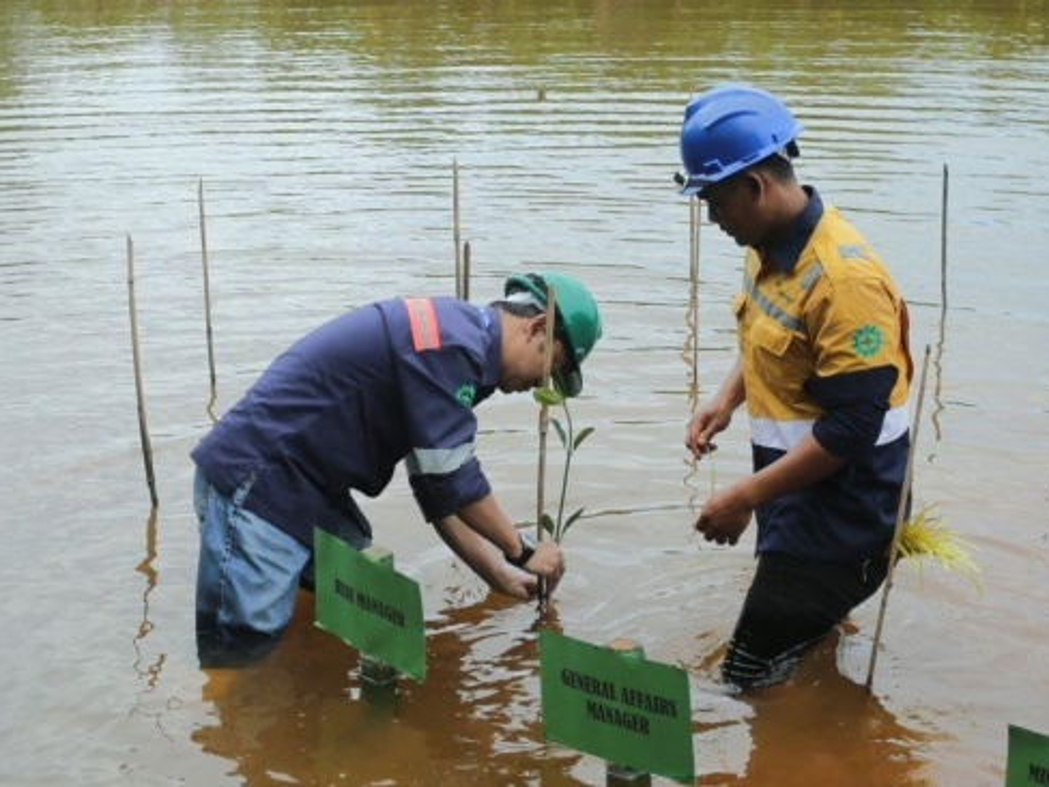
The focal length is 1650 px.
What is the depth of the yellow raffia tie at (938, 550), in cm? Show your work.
Endpoints: (897, 542), (980, 571)
Real span ≈ 26.6 cm
Span in pixels = √((980 - 897)² + (571 - 542)²) = 88 px
Distance from the camera = focal length × real span / span in pixels = 1650 × 26.6 / 88 = 498.8 cm
